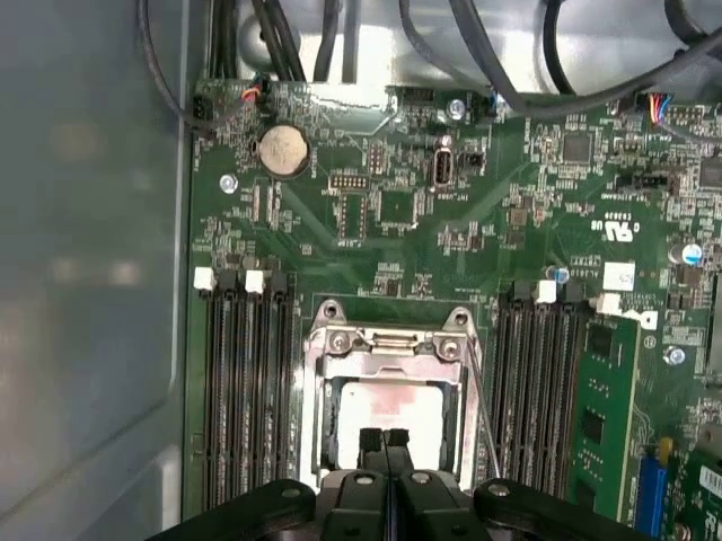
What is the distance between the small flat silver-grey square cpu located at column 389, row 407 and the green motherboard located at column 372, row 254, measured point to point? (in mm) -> 65mm
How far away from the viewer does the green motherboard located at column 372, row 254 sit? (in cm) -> 19.1cm
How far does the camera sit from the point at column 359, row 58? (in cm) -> 20.1cm
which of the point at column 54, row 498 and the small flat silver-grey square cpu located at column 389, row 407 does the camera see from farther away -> the small flat silver-grey square cpu located at column 389, row 407
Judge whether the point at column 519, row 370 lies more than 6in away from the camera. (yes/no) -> yes
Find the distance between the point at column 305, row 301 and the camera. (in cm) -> 19.3cm
